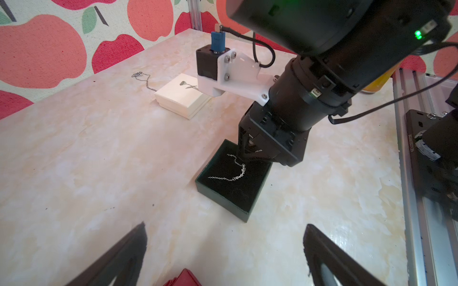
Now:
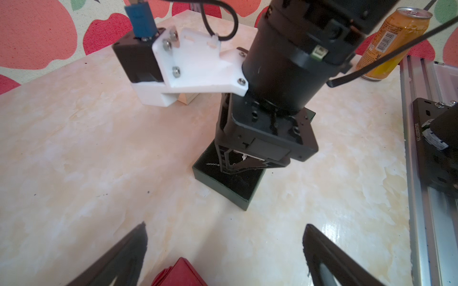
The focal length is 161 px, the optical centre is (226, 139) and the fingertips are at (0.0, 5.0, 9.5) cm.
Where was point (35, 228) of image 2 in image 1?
[46, 241]
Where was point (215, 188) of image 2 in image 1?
[217, 201]
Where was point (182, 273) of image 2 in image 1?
[186, 284]
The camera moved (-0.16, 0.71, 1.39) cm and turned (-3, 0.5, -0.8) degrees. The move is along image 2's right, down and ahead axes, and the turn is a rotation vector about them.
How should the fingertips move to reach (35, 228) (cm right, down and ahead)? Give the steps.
In image 1: (46, 241)
Lens distortion: small
Without the rotation = (46, 241) rotated by (3, -0.5, 0.8) degrees = (47, 228)
Disparity in x = 47 - 35 = 12 px
Pixels from centre = 47 - 226 = -179 px
Depth = (focal length * move right - pixels from centre * move ahead) / disparity = (161 * (-0.16) - (-179) * 1.39) / 12 = (-25.76 - (-248.81)) / 12 = 223.05 / 12 = 18.6 cm
Right of the camera: about -22.1 cm
Down from the camera: about 9.7 cm
From the fingertips = (right, down, depth) - fingertips = (-22.1, 9.7, 18.6) - (0.0, 5.0, 9.5) = (-22.1, 4.7, 9.1) cm
Would closing now pinch that exact spot? no
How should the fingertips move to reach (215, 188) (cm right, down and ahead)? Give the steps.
In image 1: (217, 201)
Lens distortion: small
Without the rotation = (217, 201) rotated by (3, -0.5, 0.8) degrees = (215, 191)
Disparity in y = 191 - 188 = 3 px, too small to triangulate
Depth: about 20.8 cm
Right of the camera: about -1.3 cm
Down from the camera: about 6.0 cm
From the fingertips = (right, down, depth) - fingertips = (-1.3, 6.0, 20.8) - (0.0, 5.0, 9.5) = (-1.3, 1.0, 11.3) cm
Would closing now pinch that exact spot? no
